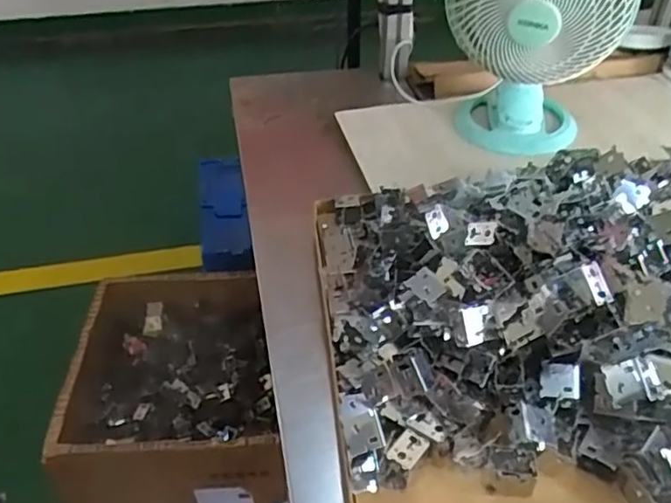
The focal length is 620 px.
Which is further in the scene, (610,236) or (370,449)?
(610,236)

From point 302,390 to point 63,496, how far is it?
0.667 metres

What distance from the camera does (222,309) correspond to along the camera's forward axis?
140.6 cm

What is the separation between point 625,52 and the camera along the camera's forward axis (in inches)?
46.80

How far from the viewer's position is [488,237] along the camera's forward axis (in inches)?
22.44

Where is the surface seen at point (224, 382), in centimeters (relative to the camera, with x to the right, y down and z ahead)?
(-21.9, 26.1, 123.9)

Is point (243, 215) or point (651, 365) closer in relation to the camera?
point (651, 365)

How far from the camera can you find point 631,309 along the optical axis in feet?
1.586

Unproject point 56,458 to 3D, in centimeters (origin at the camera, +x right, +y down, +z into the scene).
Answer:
(-45.0, 33.4, 101.8)

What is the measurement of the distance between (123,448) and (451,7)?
851 millimetres

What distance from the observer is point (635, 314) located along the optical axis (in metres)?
0.482

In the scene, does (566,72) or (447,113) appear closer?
(566,72)

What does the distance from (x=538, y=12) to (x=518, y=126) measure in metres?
0.209

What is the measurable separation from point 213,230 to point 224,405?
21.58 inches

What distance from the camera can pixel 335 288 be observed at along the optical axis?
65.2cm

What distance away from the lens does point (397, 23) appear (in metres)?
1.127

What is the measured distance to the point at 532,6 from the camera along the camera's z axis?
0.745m

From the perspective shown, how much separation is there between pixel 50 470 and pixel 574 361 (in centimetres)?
87.6

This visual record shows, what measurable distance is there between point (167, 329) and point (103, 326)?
0.145m

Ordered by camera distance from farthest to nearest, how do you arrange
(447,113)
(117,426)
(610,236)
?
(117,426) > (447,113) > (610,236)

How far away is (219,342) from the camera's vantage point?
132.9cm

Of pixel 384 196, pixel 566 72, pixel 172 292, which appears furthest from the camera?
pixel 172 292

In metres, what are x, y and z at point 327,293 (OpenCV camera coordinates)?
(-0.008, 0.044, 0.650)
